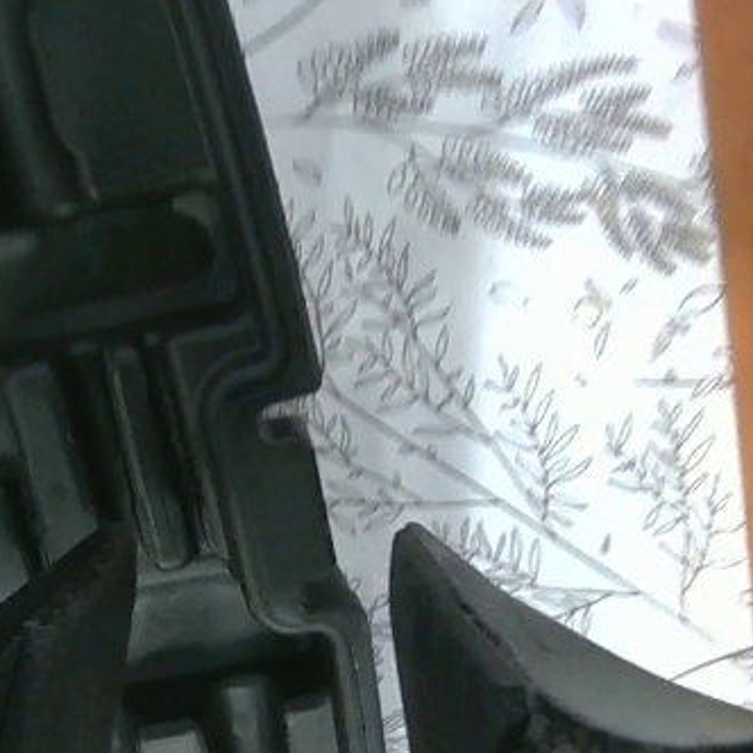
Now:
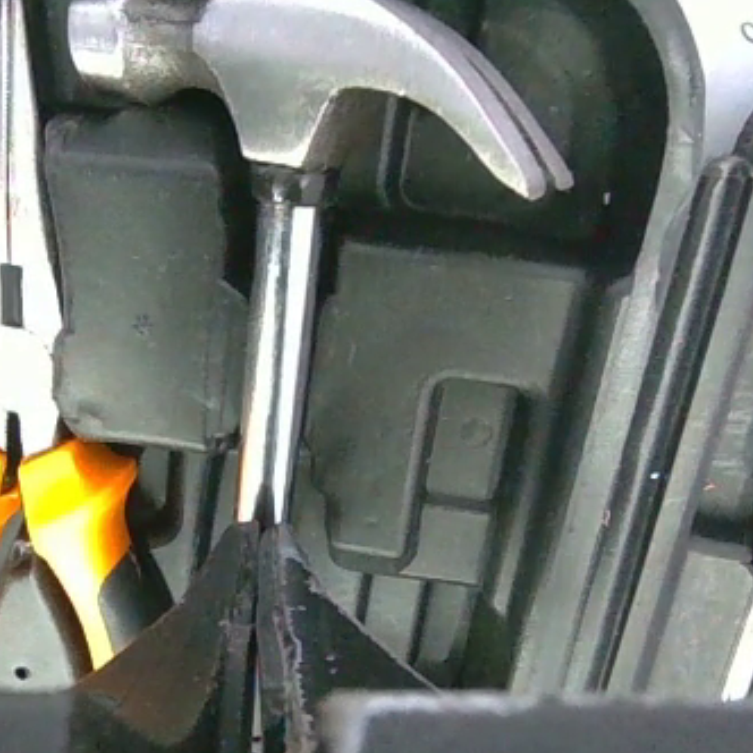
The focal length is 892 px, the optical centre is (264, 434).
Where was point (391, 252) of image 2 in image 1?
out of view
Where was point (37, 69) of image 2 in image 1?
out of view
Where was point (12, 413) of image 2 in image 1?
out of view
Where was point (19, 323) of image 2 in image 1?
out of view
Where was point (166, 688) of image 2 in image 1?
on the gripper
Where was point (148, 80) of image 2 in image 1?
out of view
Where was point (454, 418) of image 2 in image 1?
out of view
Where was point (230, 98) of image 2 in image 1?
out of view
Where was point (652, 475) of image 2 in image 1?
out of view
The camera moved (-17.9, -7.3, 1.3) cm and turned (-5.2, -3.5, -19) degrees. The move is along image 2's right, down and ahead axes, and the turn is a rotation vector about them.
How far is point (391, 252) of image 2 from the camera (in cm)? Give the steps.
In image 1: out of view, so can't triangulate
Estimated depth ≈ 13.3 cm
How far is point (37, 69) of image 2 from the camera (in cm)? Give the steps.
In image 1: out of view, so can't triangulate
Estimated depth ≈ 13.7 cm
